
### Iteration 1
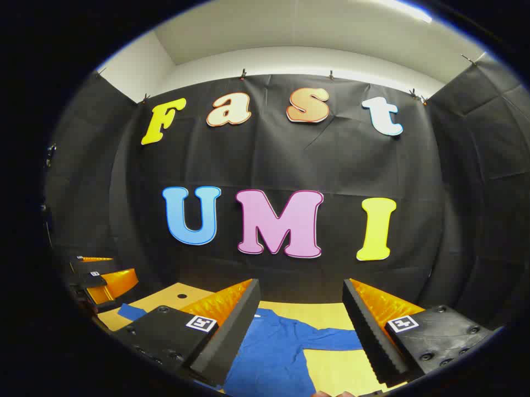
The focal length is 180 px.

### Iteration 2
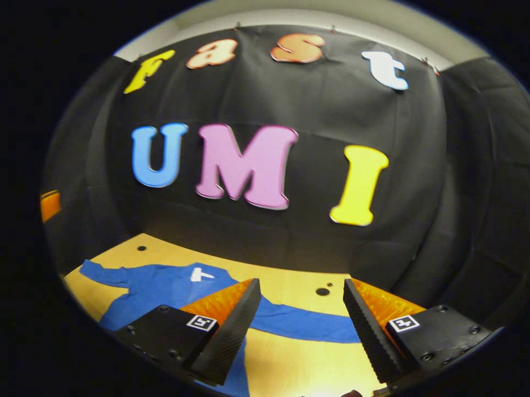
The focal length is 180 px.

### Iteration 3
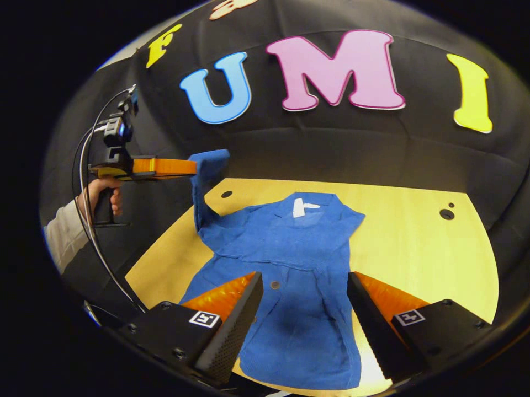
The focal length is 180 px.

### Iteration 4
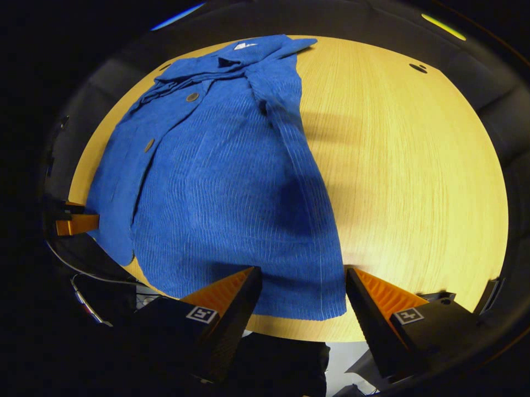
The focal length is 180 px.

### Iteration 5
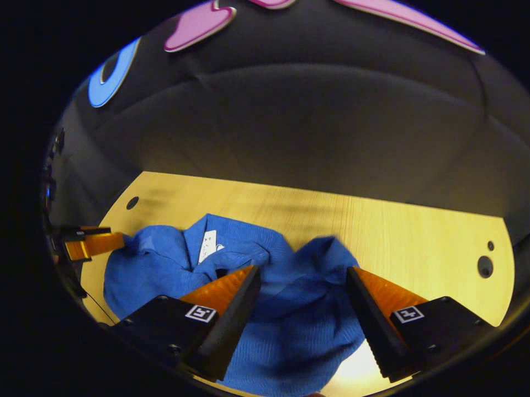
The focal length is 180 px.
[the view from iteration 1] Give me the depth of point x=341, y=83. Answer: 72.5 cm
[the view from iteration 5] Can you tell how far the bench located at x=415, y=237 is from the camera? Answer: 19.5 cm
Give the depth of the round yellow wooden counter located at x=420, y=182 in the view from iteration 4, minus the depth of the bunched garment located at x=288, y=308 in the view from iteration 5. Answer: -3.4 cm
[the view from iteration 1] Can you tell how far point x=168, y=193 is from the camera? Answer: 82.5 cm
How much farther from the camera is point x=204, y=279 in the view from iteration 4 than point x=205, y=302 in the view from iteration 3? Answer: 5.5 cm
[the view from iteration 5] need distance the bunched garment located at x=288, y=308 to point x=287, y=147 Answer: 24.5 cm
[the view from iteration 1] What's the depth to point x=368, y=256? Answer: 62.9 cm
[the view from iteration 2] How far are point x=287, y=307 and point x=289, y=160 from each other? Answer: 55.3 cm
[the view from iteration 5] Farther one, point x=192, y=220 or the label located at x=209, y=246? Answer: point x=192, y=220
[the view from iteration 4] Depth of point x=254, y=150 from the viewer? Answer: 16.6 cm
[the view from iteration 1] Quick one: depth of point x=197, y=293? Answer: 79.4 cm
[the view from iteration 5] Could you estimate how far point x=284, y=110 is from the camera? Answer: 19.3 cm
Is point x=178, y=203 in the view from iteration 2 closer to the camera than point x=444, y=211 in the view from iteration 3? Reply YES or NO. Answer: NO
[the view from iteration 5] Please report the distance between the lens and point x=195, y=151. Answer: 33.8 cm
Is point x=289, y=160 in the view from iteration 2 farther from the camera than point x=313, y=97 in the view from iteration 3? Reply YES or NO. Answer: YES
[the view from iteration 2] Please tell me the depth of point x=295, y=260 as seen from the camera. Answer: 69.0 cm
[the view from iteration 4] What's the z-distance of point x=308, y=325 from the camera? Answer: 12.4 cm
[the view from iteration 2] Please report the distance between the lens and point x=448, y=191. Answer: 45.2 cm
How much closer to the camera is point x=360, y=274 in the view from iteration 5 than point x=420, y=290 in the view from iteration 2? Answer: 32.5 cm
